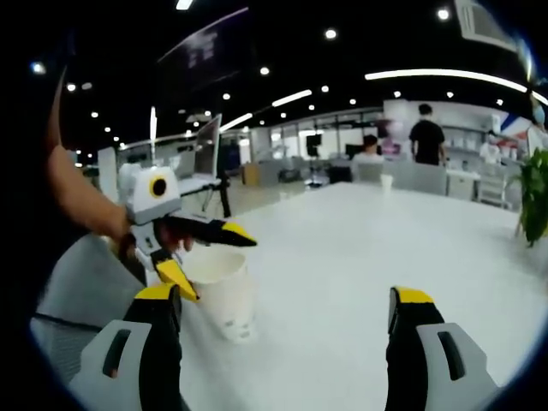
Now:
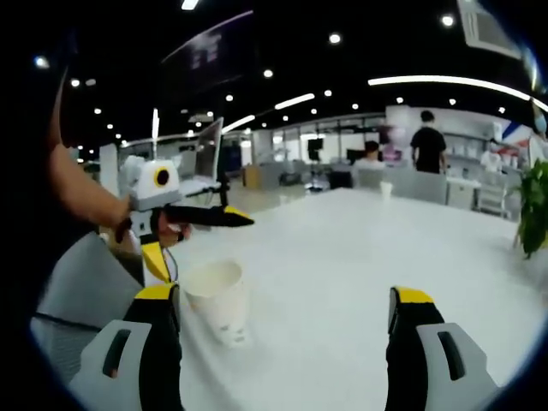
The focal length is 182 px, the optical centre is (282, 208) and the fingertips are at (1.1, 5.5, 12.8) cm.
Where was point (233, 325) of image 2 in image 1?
[238, 320]
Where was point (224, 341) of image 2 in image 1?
[229, 336]
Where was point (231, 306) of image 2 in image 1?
[235, 300]
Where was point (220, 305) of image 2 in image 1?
[224, 298]
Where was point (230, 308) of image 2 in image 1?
[235, 302]
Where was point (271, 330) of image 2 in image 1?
[276, 324]
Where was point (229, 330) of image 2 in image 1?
[234, 326]
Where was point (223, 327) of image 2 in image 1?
[227, 322]
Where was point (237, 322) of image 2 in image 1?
[242, 317]
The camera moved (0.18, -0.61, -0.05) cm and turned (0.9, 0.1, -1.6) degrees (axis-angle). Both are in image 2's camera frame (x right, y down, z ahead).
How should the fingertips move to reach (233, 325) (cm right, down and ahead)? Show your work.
Match in image 1: (238, 320)
Lens distortion: too large to triangulate
Estimated depth ≈ 17.0 cm
Right of the camera ≈ -5.6 cm
Down from the camera ≈ 13.3 cm
From the fingertips = (right, down, depth) − fingertips = (-5.6, 13.3, 17.0) − (1.1, 5.5, 12.8) = (-6.7, 7.8, 4.2) cm
Between the fingers? no
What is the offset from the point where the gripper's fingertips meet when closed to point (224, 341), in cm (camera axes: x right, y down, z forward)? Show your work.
Match in image 1: (229, 336)
Lens distortion: too large to triangulate
Estimated depth ≈ 18.9 cm
Right of the camera ≈ -7.9 cm
Down from the camera ≈ 18.1 cm
From the fingertips = (right, down, depth) − fingertips = (-7.9, 18.1, 18.9) − (1.1, 5.5, 12.8) = (-9.0, 12.6, 6.1) cm
Between the fingers? no
